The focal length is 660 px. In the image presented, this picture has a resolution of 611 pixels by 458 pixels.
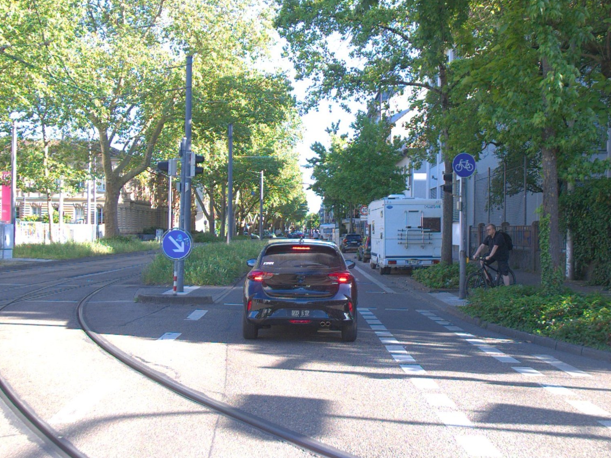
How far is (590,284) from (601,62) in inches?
307

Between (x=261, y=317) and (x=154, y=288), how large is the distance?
9.89 m

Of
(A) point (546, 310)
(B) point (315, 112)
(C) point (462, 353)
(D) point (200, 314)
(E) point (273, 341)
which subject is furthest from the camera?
(B) point (315, 112)

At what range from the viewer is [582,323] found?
972cm

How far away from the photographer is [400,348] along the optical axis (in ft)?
30.4

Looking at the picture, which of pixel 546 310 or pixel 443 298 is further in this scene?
pixel 443 298

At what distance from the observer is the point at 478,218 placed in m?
34.9

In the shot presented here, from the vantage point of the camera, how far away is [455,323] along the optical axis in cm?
1240

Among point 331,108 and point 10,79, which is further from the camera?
point 10,79

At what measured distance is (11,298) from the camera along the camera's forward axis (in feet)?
50.3

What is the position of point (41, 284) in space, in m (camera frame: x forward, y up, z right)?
(19.35, -1.55, -7.71)

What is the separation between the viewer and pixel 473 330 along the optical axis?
11.4 m

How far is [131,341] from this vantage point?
9.39 m

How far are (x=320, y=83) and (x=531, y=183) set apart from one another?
14.0 m

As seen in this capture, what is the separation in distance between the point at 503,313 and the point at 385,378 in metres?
4.79

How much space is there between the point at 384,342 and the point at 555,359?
2.39 m

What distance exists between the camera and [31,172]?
35.0 metres

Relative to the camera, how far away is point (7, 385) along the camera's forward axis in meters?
6.70

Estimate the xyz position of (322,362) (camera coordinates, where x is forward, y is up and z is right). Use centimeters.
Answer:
(812, -158, 21)

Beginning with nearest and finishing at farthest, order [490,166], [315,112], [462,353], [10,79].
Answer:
[462,353], [315,112], [10,79], [490,166]

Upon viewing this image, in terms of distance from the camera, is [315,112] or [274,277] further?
[315,112]

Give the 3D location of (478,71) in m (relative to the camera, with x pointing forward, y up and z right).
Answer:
(17.27, 4.00, 4.59)

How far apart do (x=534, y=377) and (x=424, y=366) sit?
1277 mm
